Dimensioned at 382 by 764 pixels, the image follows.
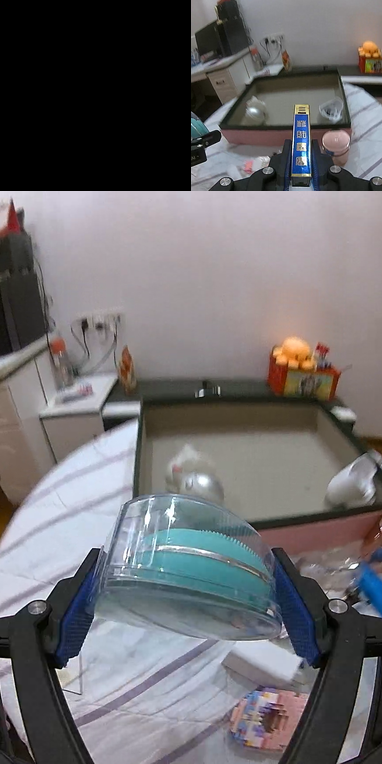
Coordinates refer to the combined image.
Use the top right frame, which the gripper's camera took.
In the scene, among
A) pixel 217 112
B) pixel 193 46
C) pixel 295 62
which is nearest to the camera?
pixel 217 112

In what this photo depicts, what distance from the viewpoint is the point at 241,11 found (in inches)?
51.98

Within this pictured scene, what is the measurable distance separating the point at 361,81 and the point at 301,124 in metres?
1.072

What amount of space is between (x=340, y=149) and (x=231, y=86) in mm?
1217

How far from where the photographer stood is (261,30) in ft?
4.614

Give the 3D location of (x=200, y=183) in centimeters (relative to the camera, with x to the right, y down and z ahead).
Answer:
(-19.8, 18.4, 21.8)

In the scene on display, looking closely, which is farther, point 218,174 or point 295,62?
point 295,62

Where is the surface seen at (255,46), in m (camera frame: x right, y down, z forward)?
(-0.357, -0.554, 1.497)

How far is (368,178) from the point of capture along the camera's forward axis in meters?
0.164

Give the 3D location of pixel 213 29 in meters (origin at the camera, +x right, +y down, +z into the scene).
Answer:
(-0.870, -0.793, 1.350)

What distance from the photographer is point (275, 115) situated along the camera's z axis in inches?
14.09

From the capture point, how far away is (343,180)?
2.24 inches

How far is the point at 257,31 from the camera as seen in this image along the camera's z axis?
4.648ft

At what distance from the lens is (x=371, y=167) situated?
178 mm

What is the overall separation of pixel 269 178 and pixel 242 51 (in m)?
1.448

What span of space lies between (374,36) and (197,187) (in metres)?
1.570

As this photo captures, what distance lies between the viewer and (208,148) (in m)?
0.308

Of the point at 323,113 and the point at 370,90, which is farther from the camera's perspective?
the point at 370,90

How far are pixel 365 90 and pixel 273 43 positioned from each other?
3.385 ft

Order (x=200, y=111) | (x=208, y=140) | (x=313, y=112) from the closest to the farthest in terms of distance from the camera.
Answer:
(x=208, y=140) → (x=313, y=112) → (x=200, y=111)

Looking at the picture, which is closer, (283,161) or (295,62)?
(283,161)

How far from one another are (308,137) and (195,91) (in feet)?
8.671

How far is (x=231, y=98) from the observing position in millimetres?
1322
